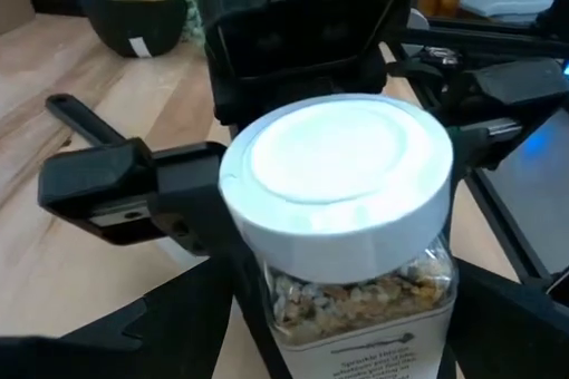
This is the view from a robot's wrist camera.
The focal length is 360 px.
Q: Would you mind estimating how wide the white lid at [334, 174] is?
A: 1.6 inches
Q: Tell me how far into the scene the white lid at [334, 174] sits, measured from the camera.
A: 2.5 inches
